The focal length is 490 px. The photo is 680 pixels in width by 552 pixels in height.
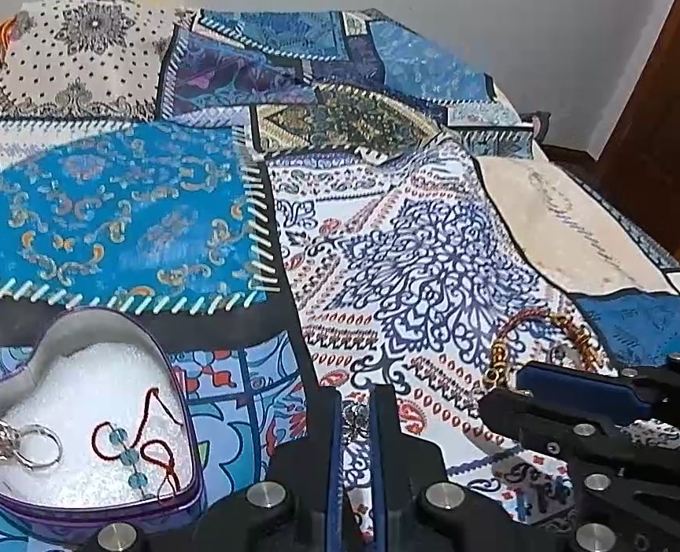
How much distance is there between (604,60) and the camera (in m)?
1.767

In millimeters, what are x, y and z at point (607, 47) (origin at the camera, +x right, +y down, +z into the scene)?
(1168, -1014, 1721)

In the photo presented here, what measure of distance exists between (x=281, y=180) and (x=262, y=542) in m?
0.287

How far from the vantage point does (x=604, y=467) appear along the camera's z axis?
0.118 meters

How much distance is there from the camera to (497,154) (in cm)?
64.3

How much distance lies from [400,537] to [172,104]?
0.576 meters

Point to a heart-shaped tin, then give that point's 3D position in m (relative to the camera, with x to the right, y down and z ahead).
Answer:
[12,395], at (-0.137, 0.049, 0.164)

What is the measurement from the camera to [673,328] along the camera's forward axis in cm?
27.1

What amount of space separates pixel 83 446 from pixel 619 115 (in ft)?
7.917

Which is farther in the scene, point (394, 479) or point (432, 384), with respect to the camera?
point (432, 384)

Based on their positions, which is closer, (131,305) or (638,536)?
(638,536)

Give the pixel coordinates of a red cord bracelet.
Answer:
(142, 442)

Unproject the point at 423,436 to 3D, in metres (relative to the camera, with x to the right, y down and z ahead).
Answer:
(0.033, 0.064, 0.184)

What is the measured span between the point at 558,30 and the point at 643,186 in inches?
29.67

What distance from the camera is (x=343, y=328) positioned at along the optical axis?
8.93 inches

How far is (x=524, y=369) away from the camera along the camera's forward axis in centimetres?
18.7

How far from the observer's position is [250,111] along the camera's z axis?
470 mm

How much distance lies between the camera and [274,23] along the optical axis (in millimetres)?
748

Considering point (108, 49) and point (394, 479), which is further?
point (108, 49)

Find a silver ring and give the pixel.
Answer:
[31,447]
